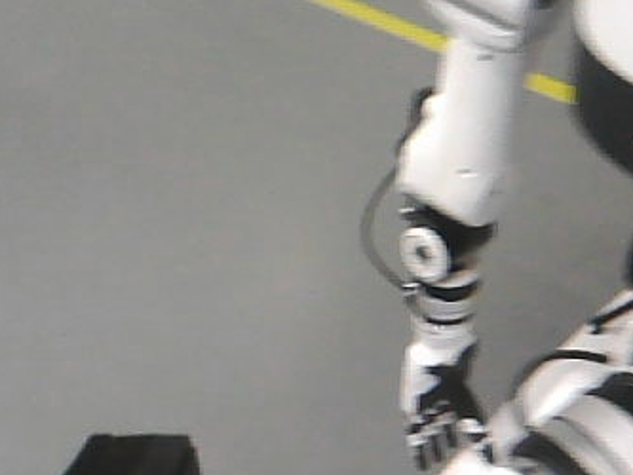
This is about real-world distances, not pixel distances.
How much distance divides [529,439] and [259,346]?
3.844 ft

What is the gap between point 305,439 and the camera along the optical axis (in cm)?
136.1

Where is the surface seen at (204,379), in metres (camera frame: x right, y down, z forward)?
(-0.171, 0.219, 1.468)

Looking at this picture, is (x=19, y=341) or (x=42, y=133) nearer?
(x=19, y=341)

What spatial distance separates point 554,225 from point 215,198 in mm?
638

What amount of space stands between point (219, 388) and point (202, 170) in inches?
22.44

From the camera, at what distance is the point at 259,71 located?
2152 mm

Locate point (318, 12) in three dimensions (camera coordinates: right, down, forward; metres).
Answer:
(0.007, -0.560, 2.353)

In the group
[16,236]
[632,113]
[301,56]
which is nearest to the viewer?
[632,113]

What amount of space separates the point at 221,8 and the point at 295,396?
1.275m

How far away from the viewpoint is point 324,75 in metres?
2.118

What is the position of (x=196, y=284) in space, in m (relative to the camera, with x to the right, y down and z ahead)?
(-0.202, 0.080, 1.629)

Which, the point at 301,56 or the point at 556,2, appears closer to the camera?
the point at 556,2

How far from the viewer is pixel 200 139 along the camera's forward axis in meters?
1.960

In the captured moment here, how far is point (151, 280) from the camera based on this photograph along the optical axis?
1.647 m

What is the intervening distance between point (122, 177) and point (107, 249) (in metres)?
0.213

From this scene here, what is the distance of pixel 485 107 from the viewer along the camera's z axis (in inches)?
27.33

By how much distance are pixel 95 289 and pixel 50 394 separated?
0.744 feet

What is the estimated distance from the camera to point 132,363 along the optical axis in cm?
150.6

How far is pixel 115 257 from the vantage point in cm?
170.0

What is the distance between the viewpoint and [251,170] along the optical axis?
186.4cm

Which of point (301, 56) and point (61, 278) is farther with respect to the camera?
point (301, 56)

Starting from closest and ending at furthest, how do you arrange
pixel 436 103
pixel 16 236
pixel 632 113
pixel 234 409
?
pixel 632 113, pixel 436 103, pixel 234 409, pixel 16 236
